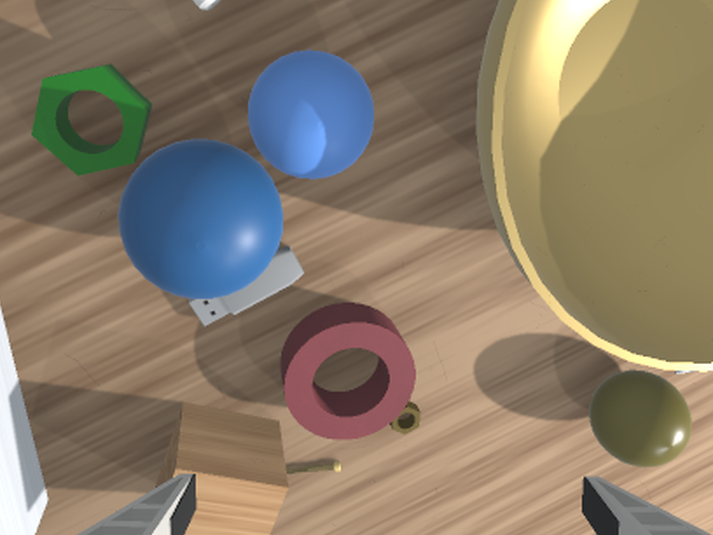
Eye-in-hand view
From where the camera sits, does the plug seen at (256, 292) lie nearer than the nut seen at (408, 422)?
Yes
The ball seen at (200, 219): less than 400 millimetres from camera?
Yes
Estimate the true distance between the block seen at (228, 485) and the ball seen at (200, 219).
105 millimetres
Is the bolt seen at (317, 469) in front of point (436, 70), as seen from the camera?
No
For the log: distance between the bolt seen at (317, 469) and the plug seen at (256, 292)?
94 millimetres
